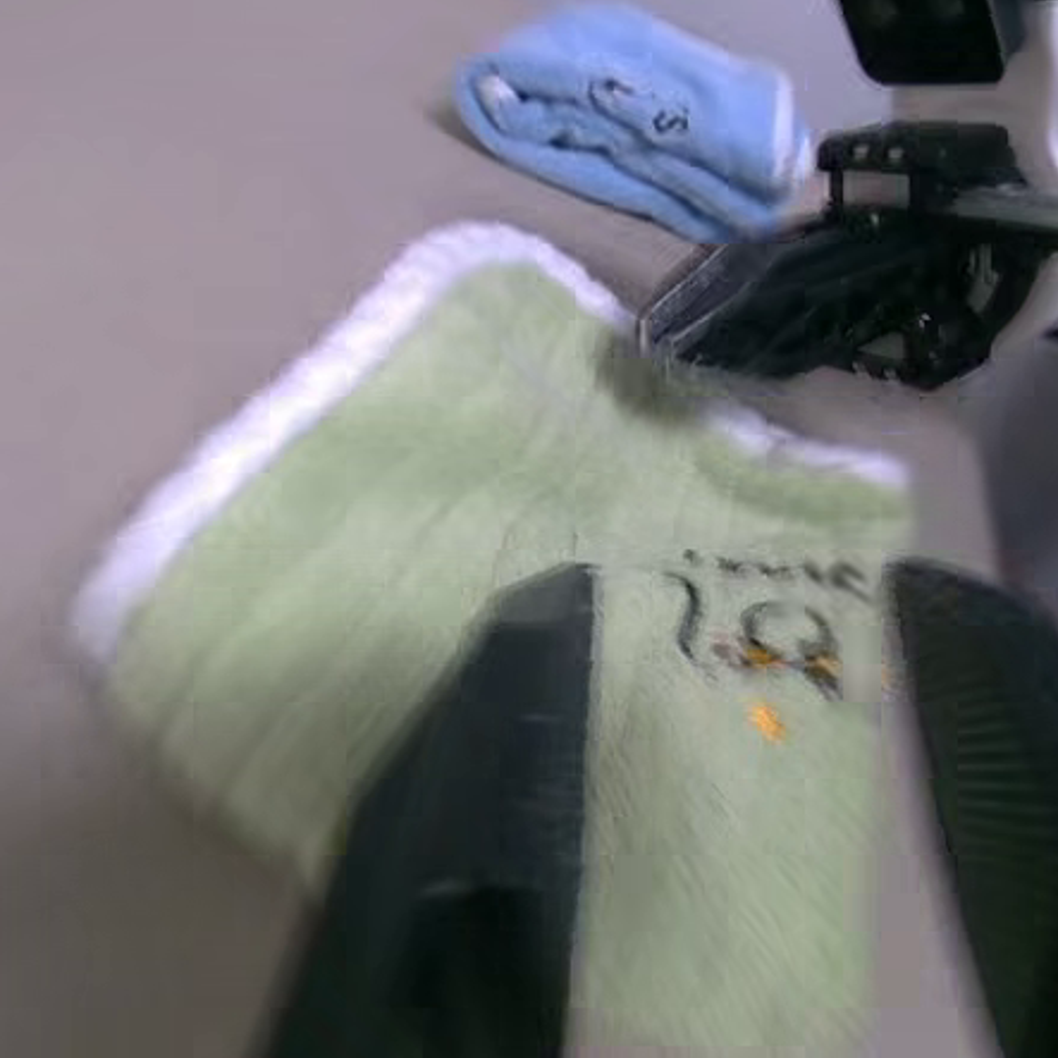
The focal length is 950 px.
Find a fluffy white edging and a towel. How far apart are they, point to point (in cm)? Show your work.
Fluffy white edging: at (240, 450), depth ≈ 19.0 cm
Towel: at (600, 99), depth ≈ 40.2 cm
Difference in the image plane ≈ 17.8 cm
Depth difference = 40.2 - 19.0 = 21.2 cm
Total distance = √(difference in the image plane² + depth difference²) = √(17.8² + 21.2²) = 27.7 cm
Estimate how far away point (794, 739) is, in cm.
19.2
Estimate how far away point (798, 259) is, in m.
0.205
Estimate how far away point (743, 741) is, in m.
0.186
